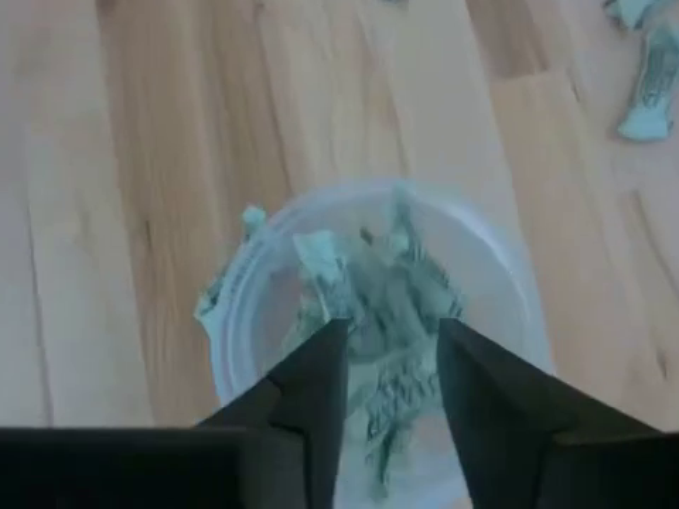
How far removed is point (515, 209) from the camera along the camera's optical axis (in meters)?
0.202

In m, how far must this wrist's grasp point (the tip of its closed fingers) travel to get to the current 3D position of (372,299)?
0.044

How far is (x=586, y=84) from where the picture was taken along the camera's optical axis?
207mm

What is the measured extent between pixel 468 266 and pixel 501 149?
7.2cm

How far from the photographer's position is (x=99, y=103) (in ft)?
0.718

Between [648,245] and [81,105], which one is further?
[81,105]

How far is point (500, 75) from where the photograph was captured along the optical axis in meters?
0.210

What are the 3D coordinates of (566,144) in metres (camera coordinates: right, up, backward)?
(0.103, 0.049, -0.205)

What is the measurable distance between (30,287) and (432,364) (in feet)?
0.598

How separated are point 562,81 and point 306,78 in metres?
0.118

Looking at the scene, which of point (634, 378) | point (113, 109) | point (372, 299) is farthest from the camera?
point (113, 109)

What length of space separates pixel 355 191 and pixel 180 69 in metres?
0.124

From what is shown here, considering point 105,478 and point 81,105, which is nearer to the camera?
point 105,478

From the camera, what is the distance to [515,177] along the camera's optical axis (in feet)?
0.669

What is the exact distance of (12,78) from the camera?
0.731 feet

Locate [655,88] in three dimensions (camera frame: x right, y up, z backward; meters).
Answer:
(0.139, 0.073, -0.197)

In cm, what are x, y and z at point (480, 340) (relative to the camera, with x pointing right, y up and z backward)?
(2.8, -1.7, -9.2)

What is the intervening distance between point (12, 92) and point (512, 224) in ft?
0.797

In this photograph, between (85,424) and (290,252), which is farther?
(85,424)

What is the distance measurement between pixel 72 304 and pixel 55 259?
0.89 inches

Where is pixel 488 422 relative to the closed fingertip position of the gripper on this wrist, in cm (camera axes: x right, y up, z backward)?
(1.2, -0.9, 3.3)

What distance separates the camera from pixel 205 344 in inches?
7.97

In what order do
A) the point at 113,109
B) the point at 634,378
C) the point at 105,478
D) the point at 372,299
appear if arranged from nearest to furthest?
the point at 105,478, the point at 372,299, the point at 634,378, the point at 113,109

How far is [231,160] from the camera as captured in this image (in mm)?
212

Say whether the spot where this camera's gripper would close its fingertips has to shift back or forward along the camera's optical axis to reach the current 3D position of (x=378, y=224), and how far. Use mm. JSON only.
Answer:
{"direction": "forward", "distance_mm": 46}

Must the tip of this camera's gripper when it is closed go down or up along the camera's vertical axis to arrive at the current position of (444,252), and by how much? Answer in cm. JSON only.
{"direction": "up", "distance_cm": 2.0}

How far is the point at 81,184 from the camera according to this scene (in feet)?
0.703
